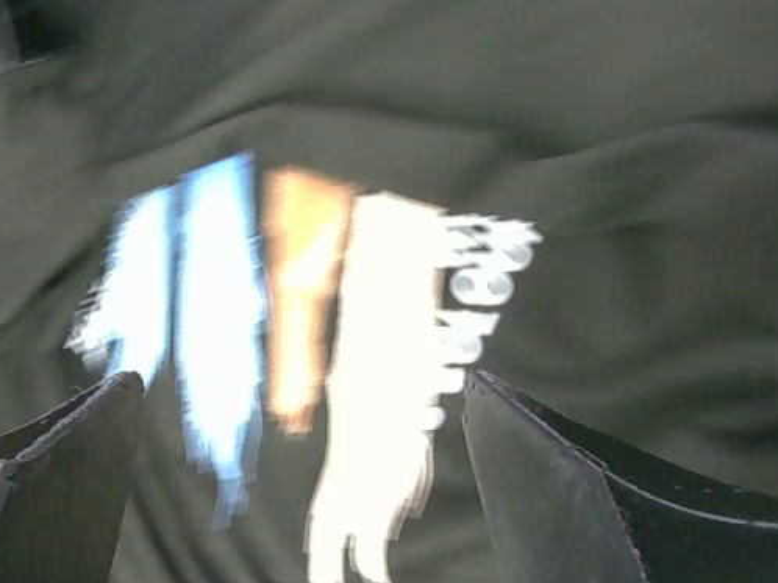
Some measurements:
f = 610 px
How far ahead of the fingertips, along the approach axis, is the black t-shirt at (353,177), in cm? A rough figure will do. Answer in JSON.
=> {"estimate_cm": 12}
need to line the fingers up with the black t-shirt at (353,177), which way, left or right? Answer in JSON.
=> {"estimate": "right"}
